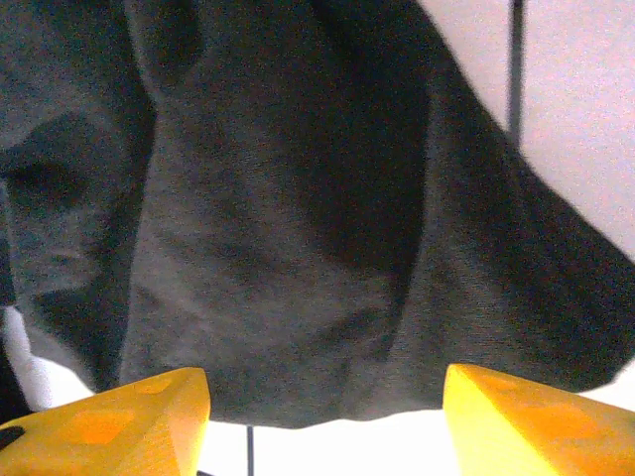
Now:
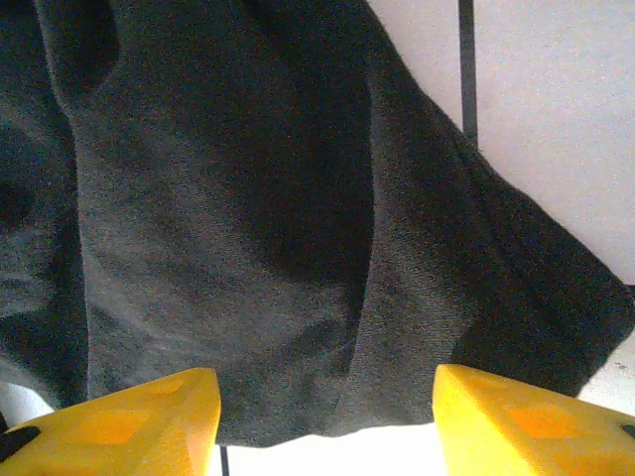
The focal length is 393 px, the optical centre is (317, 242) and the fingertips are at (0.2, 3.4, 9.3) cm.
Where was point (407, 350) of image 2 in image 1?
[452, 336]
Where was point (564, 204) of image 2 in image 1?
[603, 210]
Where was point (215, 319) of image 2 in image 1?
[263, 302]
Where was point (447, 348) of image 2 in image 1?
[492, 334]
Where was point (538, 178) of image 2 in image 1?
[579, 183]
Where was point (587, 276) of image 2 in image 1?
[626, 277]
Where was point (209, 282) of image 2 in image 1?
[263, 265]
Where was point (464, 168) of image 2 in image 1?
[514, 170]
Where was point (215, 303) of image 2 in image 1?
[266, 287]
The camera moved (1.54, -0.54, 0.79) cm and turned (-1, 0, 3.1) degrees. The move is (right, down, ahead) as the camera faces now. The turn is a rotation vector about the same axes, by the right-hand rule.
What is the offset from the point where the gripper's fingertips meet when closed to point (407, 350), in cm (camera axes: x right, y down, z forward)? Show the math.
Same point in image 1: (452, 336)
Lens distortion: small
Without the rotation = (452, 336) rotated by (1, 0, -3.1) degrees = (456, 321)
Disparity in x = 456 - 407 = 49 px
Pixels from centre = 456 - 317 = 139 px
Depth = (focal length · move right - pixels from centre · move ahead) / disparity = (393 · 1.54 - 139 · 0.79) / 49 = (605.22 - 109.81) / 49 = 495.41 / 49 = 10.1 cm
Right of the camera = (x - centre x) · depth / focal length = (407 - 317) · 10.1 / 393 = 2.3 cm
Down from the camera = (y - centre y) · depth / focal length = (350 - 242) · 10.1 / 393 = 2.8 cm
Offset = (right, down, depth) - fingertips = (2.3, 2.8, 10.1) - (0.2, 3.4, 9.3) = (2.1, -0.6, 0.8) cm
Between the fingers? maybe
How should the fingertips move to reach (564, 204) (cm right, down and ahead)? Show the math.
Same point in image 1: (603, 210)
Lens distortion: small
Without the rotation = (603, 210) rotated by (1, 0, -3.1) degrees = (601, 188)
Disparity in x = 601 - 564 = 37 px
Pixels from centre = 601 - 317 = 284 px
Depth = (focal length · move right - pixels from centre · move ahead) / disparity = (393 · 1.54 - 284 · 0.79) / 37 = (605.22 - 224.36) / 37 = 380.86 / 37 = 10.3 cm
Right of the camera = (x - centre x) · depth / focal length = (564 - 317) · 10.3 / 393 = 6.5 cm
Down from the camera = (y - centre y) · depth / focal length = (204 - 242) · 10.3 / 393 = -1.0 cm
Offset = (right, down, depth) - fingertips = (6.5, -1.0, 10.3) - (0.2, 3.4, 9.3) = (6.3, -4.4, 1.0) cm
Between the fingers? no
